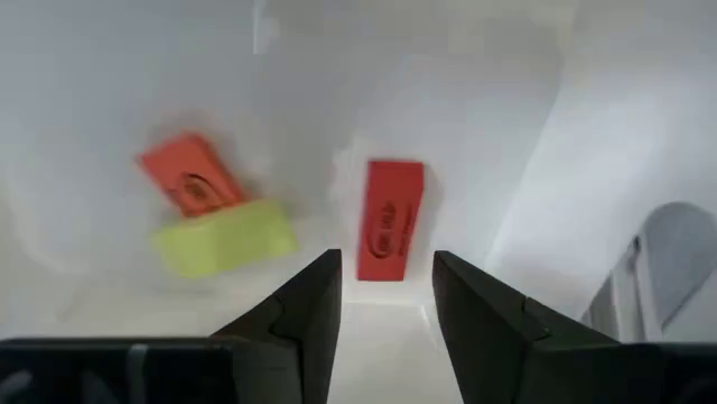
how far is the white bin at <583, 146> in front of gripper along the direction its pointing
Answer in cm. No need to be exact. 4
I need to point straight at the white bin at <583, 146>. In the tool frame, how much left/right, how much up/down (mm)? 73 to the right, 30 up
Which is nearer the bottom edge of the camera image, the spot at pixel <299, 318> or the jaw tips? the spot at pixel <299, 318>
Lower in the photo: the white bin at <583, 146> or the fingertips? the fingertips
